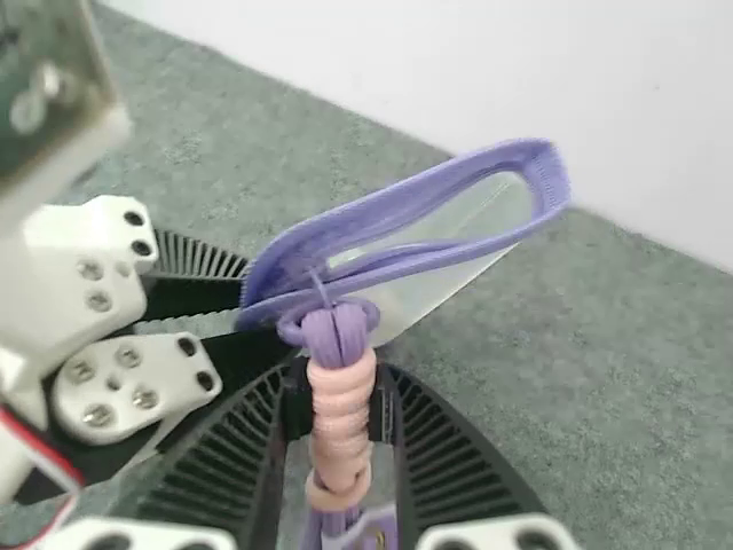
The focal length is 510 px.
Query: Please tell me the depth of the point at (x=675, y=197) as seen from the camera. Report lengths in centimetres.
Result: 46.0 centimetres
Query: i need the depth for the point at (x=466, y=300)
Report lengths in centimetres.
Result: 40.4 centimetres
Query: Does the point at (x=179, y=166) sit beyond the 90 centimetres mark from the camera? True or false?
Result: false
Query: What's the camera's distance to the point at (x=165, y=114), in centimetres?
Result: 45.1 centimetres
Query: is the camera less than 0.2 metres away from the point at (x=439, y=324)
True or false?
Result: false
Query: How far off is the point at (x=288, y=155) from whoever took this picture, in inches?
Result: 17.8 inches
